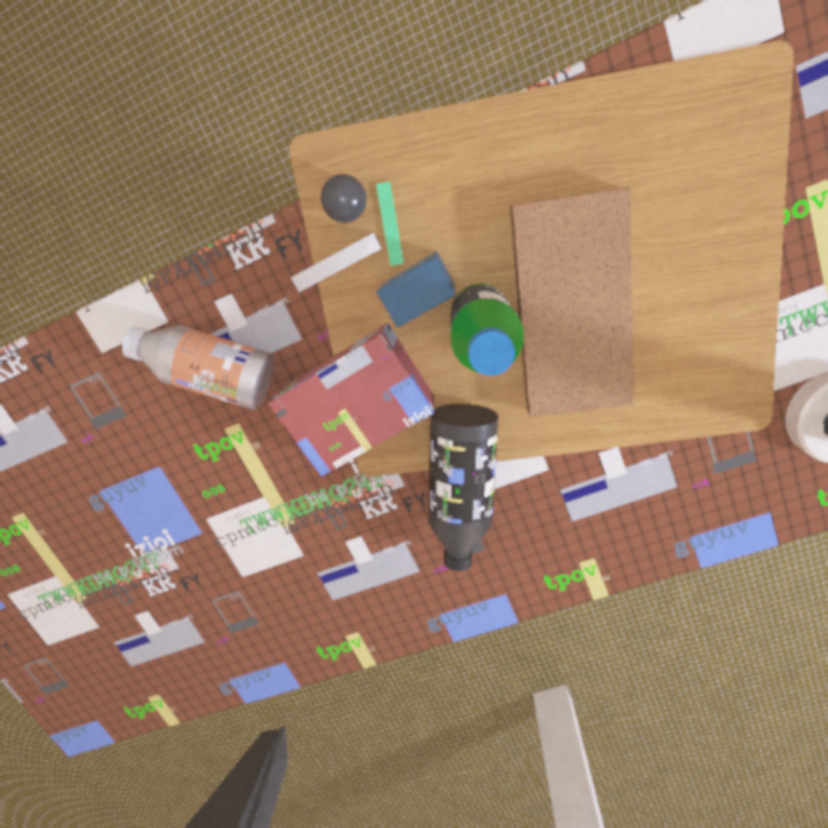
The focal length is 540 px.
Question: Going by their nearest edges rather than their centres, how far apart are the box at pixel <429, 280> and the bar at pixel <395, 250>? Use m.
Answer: 0.006

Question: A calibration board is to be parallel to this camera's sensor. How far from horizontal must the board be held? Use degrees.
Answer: 20

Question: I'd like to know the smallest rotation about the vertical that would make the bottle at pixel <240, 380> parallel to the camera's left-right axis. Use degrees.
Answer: 17

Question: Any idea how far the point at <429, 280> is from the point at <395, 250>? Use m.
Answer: 0.084

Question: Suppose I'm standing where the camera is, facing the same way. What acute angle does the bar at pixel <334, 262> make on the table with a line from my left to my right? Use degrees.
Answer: 27

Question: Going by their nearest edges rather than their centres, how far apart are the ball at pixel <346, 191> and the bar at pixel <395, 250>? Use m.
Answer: 0.013

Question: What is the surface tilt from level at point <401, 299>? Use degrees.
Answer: 0

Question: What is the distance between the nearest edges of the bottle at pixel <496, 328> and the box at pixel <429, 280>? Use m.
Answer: 0.008

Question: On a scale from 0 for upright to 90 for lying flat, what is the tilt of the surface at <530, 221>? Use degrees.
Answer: 90

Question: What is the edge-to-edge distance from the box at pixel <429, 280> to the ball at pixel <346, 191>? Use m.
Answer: 0.058

